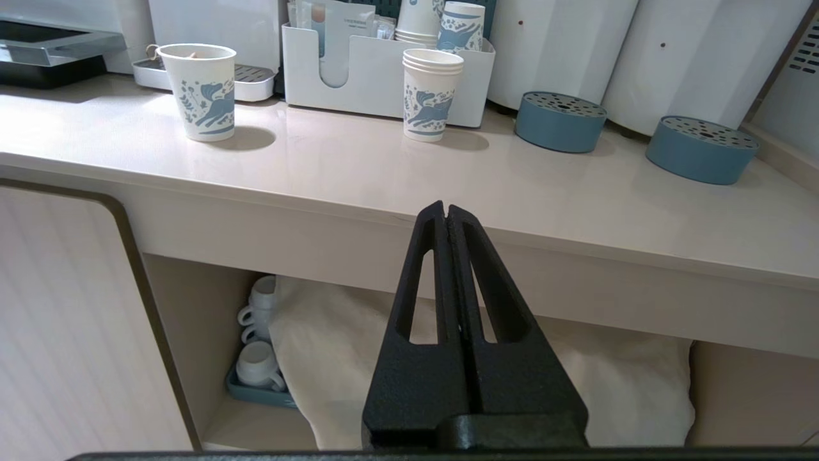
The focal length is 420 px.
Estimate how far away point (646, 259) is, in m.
0.379
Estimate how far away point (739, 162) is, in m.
0.519
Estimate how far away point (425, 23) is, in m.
0.562
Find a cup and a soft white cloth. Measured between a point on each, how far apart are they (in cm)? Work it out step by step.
Cup: pixel (197, 63), depth ≈ 40.9 cm
Soft white cloth: pixel (627, 365), depth ≈ 64.3 cm
Gap across the image ≈ 66.7 cm
Depth gap = 64.3 − 40.9 = 23.4 cm
Total distance = √(gap across the image² + depth gap²) = √(66.7² + 23.4²) = 70.7 cm
